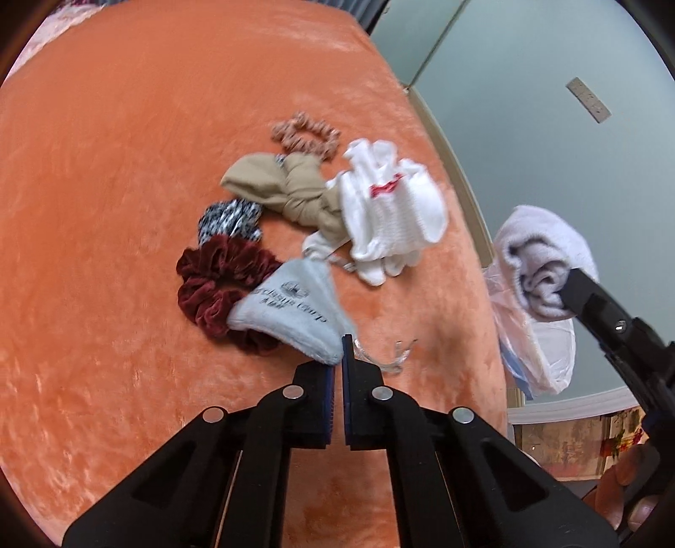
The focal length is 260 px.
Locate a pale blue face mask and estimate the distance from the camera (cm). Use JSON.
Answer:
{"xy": [295, 307], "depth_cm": 11.5}

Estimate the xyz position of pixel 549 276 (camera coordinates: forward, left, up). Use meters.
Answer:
(0.086, -0.092, -0.001)

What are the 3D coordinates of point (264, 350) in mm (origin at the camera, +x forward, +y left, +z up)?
(153, 46, -48)

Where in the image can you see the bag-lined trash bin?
(544, 350)

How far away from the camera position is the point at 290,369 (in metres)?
0.165

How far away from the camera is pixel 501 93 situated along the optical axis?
89.3 cm

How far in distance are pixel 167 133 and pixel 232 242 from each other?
16.9 cm

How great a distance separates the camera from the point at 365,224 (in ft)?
0.622

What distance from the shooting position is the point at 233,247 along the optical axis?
0.155 meters

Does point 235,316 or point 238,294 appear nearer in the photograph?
point 235,316

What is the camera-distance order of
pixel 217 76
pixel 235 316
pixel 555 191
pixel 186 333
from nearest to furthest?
1. pixel 235 316
2. pixel 186 333
3. pixel 217 76
4. pixel 555 191

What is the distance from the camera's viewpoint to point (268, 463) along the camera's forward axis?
0.049 metres

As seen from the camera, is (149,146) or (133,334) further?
(149,146)

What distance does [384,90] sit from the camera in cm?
38.9

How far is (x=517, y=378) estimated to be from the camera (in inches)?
9.76

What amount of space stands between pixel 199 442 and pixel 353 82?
49.1 centimetres

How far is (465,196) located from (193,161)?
131.1cm

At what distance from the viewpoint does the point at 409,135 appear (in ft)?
1.134

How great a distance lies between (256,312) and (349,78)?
44.8 centimetres
